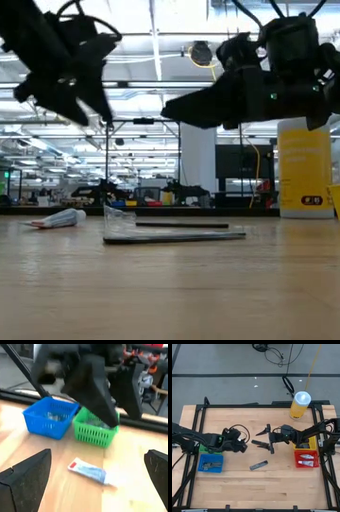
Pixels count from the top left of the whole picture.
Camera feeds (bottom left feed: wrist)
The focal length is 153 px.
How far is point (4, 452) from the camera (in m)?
0.315
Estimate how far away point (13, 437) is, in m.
0.367
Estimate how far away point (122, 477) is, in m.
0.309
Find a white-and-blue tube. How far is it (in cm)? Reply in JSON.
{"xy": [87, 472], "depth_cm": 29.4}
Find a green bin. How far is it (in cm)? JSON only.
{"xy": [95, 430], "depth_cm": 37.0}
